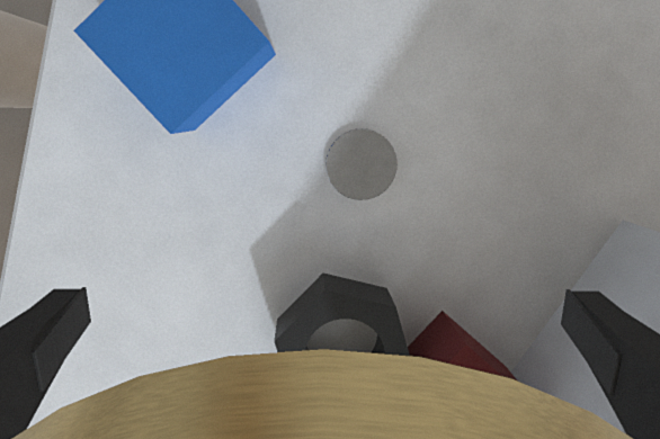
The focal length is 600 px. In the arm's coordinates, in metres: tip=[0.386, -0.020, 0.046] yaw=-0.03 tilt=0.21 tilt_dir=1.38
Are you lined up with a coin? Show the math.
Coin: pixel (360, 164)
Going straight down, the gripper lands at: (316, 230)
Gap right in the image ≈ 0.014 m
Gap up in the image ≈ 0.021 m
Image right, in the arm's axes = (cos(yaw), sin(yaw)) = (cos(-0.03), sin(-0.03)) = (1.000, -0.030)
Image up, in the arm's axes = (-sin(yaw), cos(yaw)) = (0.030, 1.000)
Move = gap right × image right + gap up × image up = 0.014 × (1.000, -0.030) + 0.021 × (0.030, 1.000) = (0.015, 0.021) m
Target = tip + move = (0.386, -0.020) + (0.015, 0.021) = (0.401, 0.001) m
Distance to move = √(0.015² + 0.021²) = 0.026 m
Lined up (within 0.02 m)? 0.026 ≥ 0.02, so no
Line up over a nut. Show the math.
Nut: pixel (338, 304)
Going straight down, the gripper lands at: (316, 230)
Gap right in the image ≈ 0.007 m
Gap up in the image ≈ -0.019 m
Image right, in the arm's axes = (cos(yaw), sin(yaw)) = (cos(-0.03), sin(-0.03)) = (1.000, -0.030)
Image up, in the arm's axes = (-sin(yaw), cos(yaw)) = (0.030, 1.000)
Move = gap right × image right + gap up × image up = 0.007 × (1.000, -0.030) + (-0.019) × (0.030, 1.000) = (0.006, -0.019) m
Target = tip + move = (0.386, -0.020) + (0.006, -0.019) = (0.392, -0.039) m
Distance to move = √(0.006² + (-0.019)²) = 0.01992 m
Lined up already (within 0.02 m)? 0.01992 < 0.02, so yes
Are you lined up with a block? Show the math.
Block: pixel (176, 38)
Going straight down, the gripper lands at: (316, 230)
Gap right in the image ≈ -0.036 m
Gap up in the image ≈ 0.057 m
Image right, in the arm's axes = (cos(yaw), sin(yaw)) = (cos(-0.03), sin(-0.03)) = (1.000, -0.030)
Image up, in the arm's axes = (-sin(yaw), cos(yaw)) = (0.030, 1.000)
Move = gap right × image right + gap up × image up = -0.036 × (1.000, -0.030) + 0.057 × (0.030, 1.000) = (-0.034, 0.058) m
Target = tip + move = (0.386, -0.020) + (-0.034, 0.058) = (0.352, 0.038) m
Distance to move = √((-0.034)² + 0.058²) = 0.067 m
Lined up (within 0.02 m)? 0.067 ≥ 0.02, so no
